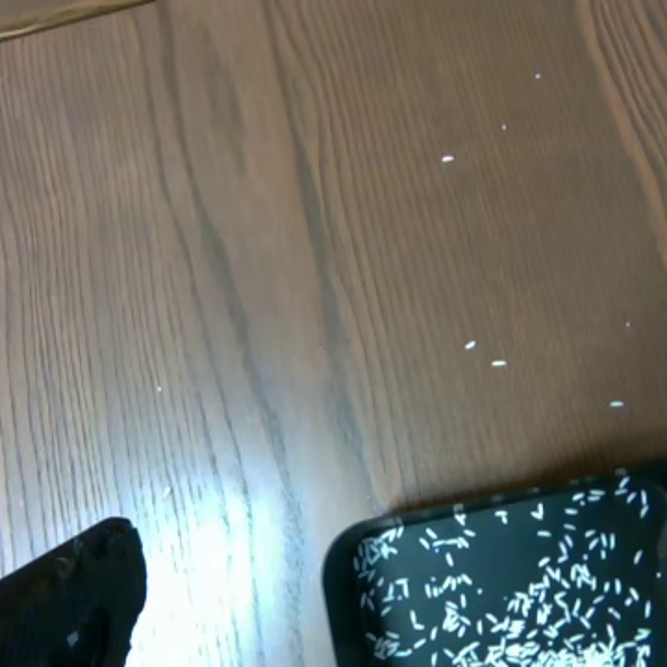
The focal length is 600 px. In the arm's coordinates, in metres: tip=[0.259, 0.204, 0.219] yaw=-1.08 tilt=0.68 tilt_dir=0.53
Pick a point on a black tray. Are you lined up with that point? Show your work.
Black tray: pixel (415, 617)
Going straight down, the gripper lands at: (406, 491)
Offset right in the image ≈ 0.005 m
Offset up in the image ≈ -0.063 m
Image right, in the arm's axes = (cos(yaw), sin(yaw)) = (cos(-1.08), sin(-1.08)) = (0.471, -0.882)
Image up, in the arm's axes = (-sin(yaw), cos(yaw)) = (0.882, 0.471)
Move = offset right × image right + offset up × image up = 0.005 × (0.471, -0.882) + (-0.063) × (0.882, 0.471) = (-0.053, -0.034) m
Goal = tip + move = (0.259, 0.204) + (-0.053, -0.034) = (0.206, 0.170) m
Length of the move = √((-0.053)² + (-0.034)²) = 0.063 m
Lined up (within 0.02 m)? 0.063 ≥ 0.02, so no
